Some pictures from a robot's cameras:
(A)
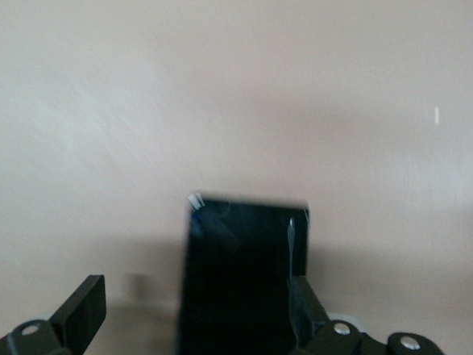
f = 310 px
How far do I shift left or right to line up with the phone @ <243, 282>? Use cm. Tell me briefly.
Probably 2.3 cm right.
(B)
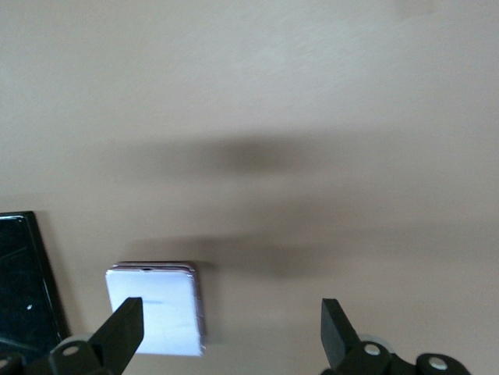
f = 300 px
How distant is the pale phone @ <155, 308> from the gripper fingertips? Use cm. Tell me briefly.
About 12.5 cm from the pale phone @ <155, 308>.
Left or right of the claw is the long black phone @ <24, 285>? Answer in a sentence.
For the long black phone @ <24, 285>, it's left.
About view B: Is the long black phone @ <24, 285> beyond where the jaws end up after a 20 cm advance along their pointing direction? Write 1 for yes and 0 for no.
0
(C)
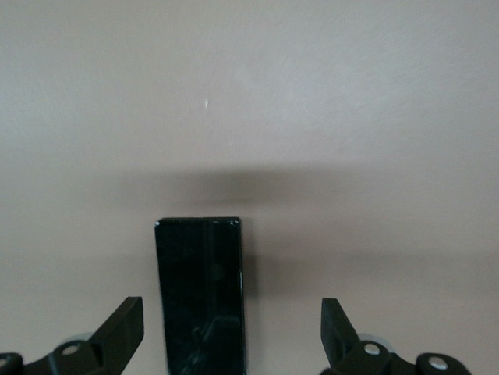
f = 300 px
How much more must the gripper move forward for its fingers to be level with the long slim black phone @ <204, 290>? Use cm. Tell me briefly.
Looks like 7.3 cm.
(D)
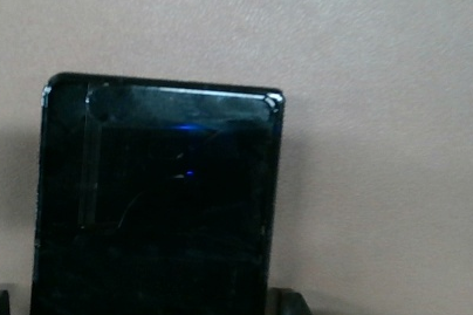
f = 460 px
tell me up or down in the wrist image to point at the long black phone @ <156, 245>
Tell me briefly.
Up, in the image.
